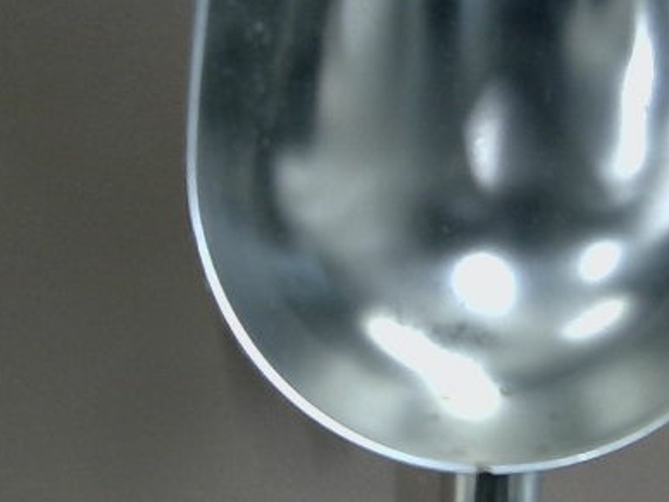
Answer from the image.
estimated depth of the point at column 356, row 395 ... 13.6cm
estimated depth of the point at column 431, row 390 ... 13.8cm
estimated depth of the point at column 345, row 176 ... 14.9cm
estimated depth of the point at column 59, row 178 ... 16.5cm
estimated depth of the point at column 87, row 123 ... 16.2cm
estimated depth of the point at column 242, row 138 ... 14.6cm
